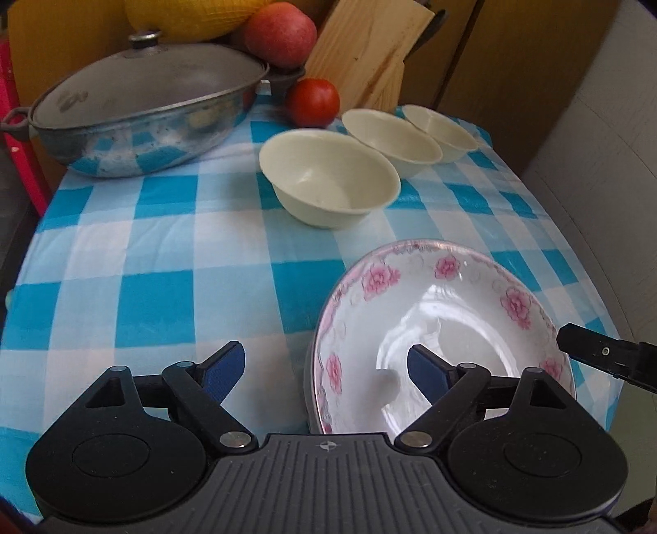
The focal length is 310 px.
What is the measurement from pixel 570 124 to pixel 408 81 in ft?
1.49

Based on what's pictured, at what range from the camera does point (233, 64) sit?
0.764 feet

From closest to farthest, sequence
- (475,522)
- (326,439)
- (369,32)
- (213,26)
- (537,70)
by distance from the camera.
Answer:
(475,522)
(326,439)
(213,26)
(369,32)
(537,70)

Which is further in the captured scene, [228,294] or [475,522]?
[228,294]

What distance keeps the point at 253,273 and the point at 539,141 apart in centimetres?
76.7

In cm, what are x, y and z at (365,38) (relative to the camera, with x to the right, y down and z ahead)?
(4.5, -29.2, 29.0)

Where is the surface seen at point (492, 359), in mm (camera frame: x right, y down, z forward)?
(98, 48, 160)

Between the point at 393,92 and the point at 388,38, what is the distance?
0.08m

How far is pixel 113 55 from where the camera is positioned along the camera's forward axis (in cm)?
19.8

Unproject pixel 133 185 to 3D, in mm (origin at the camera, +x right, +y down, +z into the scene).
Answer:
(-178, -85, 232)

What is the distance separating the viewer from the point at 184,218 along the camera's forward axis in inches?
8.78

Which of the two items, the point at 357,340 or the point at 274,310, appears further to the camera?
the point at 274,310

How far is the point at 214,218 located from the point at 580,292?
42.7 centimetres

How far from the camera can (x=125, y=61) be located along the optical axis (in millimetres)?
191

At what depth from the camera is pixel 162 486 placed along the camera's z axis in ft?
0.14

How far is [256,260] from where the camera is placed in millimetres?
216

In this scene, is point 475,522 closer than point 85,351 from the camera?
Yes

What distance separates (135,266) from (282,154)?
148mm

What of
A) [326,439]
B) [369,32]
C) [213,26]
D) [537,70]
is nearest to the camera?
[326,439]

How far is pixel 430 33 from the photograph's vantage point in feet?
0.94

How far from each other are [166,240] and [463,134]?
0.40 m

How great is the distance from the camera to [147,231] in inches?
8.16

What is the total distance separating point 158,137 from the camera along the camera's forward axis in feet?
0.64
